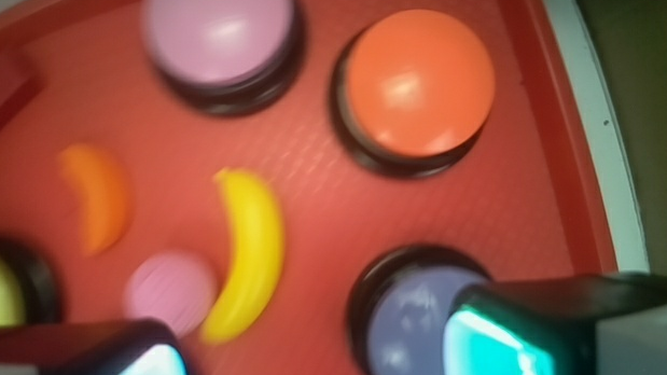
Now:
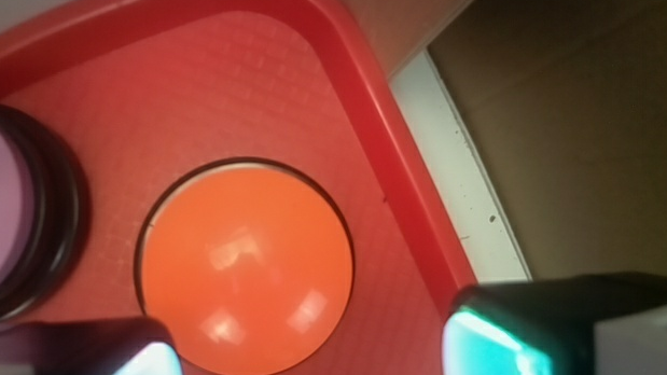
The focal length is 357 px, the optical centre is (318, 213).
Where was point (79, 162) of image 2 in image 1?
[306, 16]
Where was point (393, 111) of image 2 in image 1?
[542, 8]
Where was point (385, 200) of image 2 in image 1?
[522, 84]
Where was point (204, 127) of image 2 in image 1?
[395, 6]
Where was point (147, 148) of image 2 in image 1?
[353, 14]
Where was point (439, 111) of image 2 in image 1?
[573, 27]
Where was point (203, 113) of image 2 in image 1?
out of view
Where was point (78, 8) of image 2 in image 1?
out of view
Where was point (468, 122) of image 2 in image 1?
[595, 39]
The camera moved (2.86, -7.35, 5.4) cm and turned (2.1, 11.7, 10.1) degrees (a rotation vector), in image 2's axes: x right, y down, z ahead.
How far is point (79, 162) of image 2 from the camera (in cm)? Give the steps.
Match in image 1: (306, 16)
Lens distortion: too large to triangulate
Depth ≈ 13.1 cm
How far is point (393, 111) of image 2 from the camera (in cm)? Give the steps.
Match in image 1: (542, 8)
Lens distortion: too large to triangulate
Depth ≈ 13.8 cm
